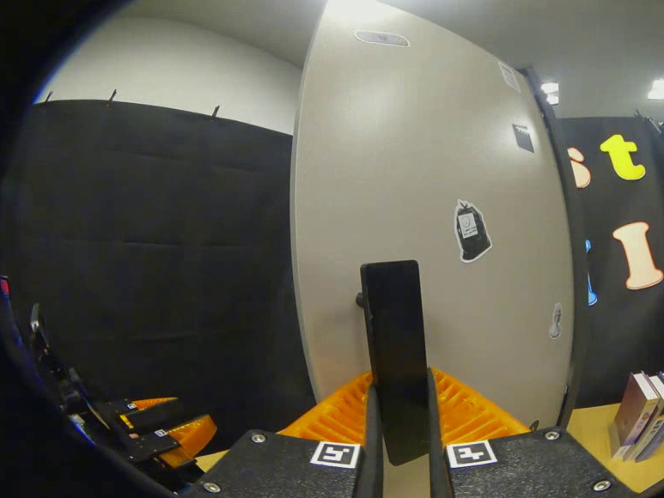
Distance from camera: which is greater, pixel column 386, row 365 or pixel column 380, row 191?
A. pixel column 380, row 191
B. pixel column 386, row 365
Answer: A
What's the additional depth of pixel column 379, row 198 compared with pixel column 327, row 425?
A. 0.101 metres
B. 0.063 metres
Answer: B
Where along the depth axis is pixel column 310, row 434, counting from the camera?
A. 0.156 metres
B. 0.083 metres
Answer: B
how far between pixel column 310, row 434 and pixel column 391, row 274
A. 0.088 metres
B. 0.059 metres
C. 0.039 metres
D. 0.132 metres
Answer: A
what depth is pixel column 391, row 274 at
A. 0.223 metres
B. 0.124 metres
C. 0.038 metres
D. 0.069 metres
Answer: B
What's the length of the vector from pixel column 386, row 365 to pixel column 379, row 198?
A. 0.045 metres
B. 0.103 metres
C. 0.068 metres
Answer: B
